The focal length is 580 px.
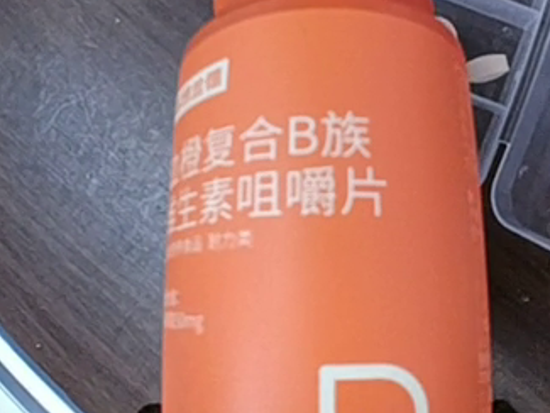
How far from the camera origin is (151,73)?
16.8 centimetres

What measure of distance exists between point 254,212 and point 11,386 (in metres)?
0.17

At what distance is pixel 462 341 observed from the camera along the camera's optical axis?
73 mm

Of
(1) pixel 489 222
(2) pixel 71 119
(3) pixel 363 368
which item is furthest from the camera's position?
(2) pixel 71 119

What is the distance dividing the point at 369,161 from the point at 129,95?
0.12 metres

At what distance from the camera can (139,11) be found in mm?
167

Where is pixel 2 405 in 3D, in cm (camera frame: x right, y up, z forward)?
(-10.5, -7.9, 19.8)

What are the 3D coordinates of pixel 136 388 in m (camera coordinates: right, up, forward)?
(-0.046, -0.061, 0.182)

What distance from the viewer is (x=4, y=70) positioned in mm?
182

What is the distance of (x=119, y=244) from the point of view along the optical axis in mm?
177

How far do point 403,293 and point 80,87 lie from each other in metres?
0.14

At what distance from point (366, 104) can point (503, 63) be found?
0.264 feet

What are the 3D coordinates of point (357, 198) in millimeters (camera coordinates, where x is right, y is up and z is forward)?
(10, 1, 72)

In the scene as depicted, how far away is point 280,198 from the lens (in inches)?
2.85

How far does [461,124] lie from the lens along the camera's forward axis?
0.271 feet

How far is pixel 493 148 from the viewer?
0.460ft

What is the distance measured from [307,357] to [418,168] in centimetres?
2.9

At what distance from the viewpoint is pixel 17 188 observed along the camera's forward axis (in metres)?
0.18

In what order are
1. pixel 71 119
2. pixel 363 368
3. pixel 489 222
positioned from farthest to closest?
pixel 71 119 > pixel 489 222 > pixel 363 368

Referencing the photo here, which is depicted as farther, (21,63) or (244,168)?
(21,63)

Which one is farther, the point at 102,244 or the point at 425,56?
the point at 102,244

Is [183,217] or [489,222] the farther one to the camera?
[489,222]

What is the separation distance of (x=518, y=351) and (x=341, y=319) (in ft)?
0.35
